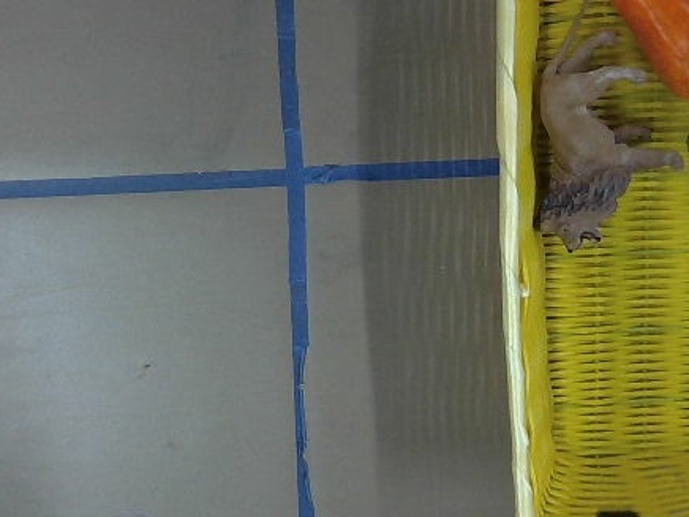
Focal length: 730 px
Checking: how far is the spot at [511, 35] from my camera right now (cm)? Answer: The depth is 34.2 cm.
What's the depth to the spot at [590, 291] (cm)? Answer: Maybe 42.9 cm.
Please tell me the depth of the spot at [133, 181] as seen from the camera. Answer in cm. Answer: Approximately 41.0 cm.
If I drew a straight line from the spot at [302, 465] to the spot at [511, 35], how long would it be (cm)? Answer: Close to 27.4 cm.
What's the camera depth reading for the spot at [161, 163] (cm)? Answer: I'd estimate 41.0 cm.
what is distance of the spot at [621, 228] to the camera
Answer in cm. Answer: The depth is 42.7 cm.
Looking at this photo, what's the depth of the spot at [158, 171] (cm)? Answer: About 41.0 cm.
